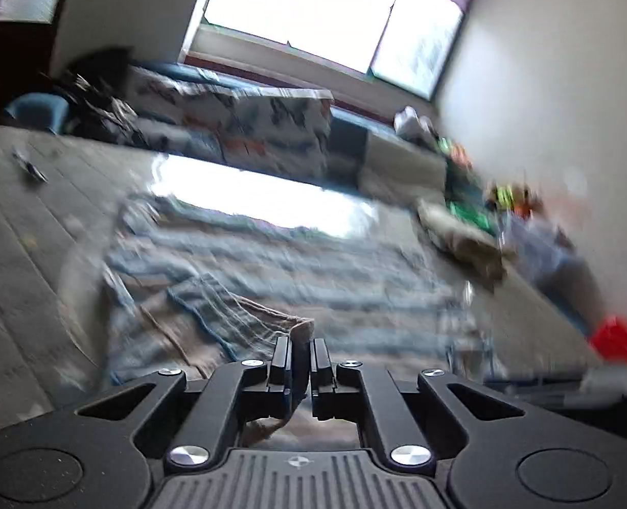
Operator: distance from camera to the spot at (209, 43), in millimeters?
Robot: approx. 2317mm
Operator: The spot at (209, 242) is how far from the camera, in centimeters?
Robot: approx. 40.7cm
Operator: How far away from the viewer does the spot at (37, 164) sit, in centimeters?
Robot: approx. 41.5cm
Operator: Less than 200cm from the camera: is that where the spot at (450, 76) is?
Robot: no
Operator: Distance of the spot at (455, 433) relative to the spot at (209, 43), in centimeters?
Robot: approx. 282.9cm
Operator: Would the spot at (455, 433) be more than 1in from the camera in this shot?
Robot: yes
